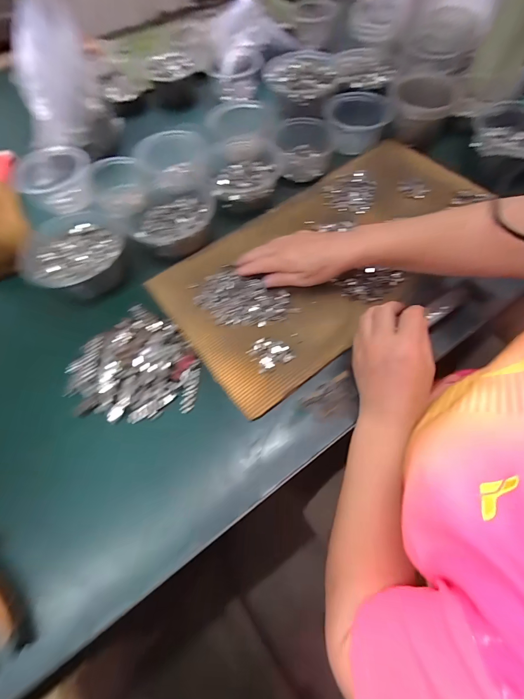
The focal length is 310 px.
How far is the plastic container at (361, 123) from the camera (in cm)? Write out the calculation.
Opposite edges: (324, 113), (390, 113)
True size ≈ 12.2 cm
Size in the image = 390 - 324 = 66 px
Depth = focal length · true size / size in the image = 310 · 12.2 / 66 = 57.3 cm
